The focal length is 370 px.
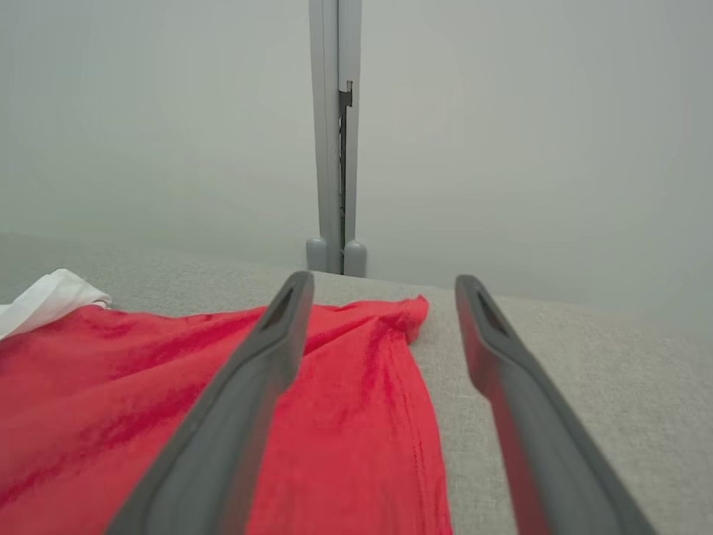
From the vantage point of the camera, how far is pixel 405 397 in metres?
0.223

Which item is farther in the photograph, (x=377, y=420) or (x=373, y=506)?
(x=377, y=420)

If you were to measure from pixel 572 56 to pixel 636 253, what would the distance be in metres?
0.321

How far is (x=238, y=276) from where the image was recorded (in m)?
0.373

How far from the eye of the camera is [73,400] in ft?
0.703

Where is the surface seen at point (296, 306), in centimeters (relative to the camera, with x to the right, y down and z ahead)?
(-1.5, 1.0, 9.2)

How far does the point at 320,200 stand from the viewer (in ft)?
2.017

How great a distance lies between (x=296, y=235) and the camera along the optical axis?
663 millimetres

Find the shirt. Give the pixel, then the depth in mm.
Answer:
(137,416), 210 mm

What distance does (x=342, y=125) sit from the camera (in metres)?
0.550

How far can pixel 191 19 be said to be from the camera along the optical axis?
504 mm

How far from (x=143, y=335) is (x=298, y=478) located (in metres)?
0.148

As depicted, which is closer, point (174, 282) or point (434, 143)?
point (174, 282)

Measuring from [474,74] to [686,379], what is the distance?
0.412 metres

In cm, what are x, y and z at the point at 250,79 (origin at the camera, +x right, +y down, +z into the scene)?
(-15.2, -27.2, 53.0)

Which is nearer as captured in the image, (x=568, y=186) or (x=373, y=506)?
(x=373, y=506)

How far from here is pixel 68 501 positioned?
0.178m

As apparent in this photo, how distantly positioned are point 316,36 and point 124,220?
51.5 cm
